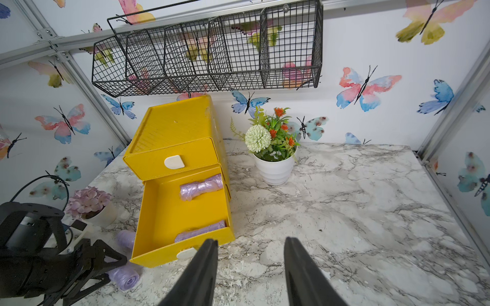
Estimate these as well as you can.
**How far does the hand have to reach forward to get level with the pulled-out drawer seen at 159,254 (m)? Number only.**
0.137

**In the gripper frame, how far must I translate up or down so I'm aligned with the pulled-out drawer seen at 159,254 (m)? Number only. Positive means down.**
0.208

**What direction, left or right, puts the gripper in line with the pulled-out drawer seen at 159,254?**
left

